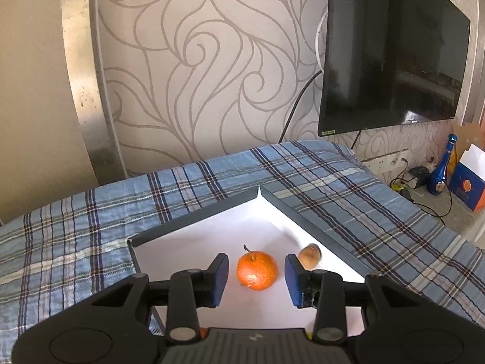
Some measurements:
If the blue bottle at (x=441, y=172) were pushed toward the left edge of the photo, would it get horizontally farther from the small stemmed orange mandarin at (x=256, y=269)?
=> no
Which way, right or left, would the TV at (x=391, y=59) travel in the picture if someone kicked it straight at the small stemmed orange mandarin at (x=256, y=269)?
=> left
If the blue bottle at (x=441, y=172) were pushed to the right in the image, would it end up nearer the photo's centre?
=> no
